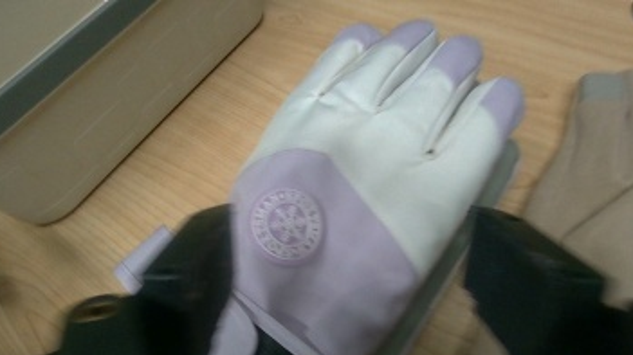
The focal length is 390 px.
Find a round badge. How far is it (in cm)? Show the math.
Location: (287, 215)
Endpoints: (286, 190), (286, 262)
Size in the image = 262 - 190 = 72 px
True size ~ 2.8 cm
Distance from the camera = focal length * true size / size in the image = 390 * 2.8 / 72 = 15.2 cm
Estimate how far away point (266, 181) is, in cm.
15.5
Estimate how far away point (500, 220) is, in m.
0.089
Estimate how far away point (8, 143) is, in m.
0.203
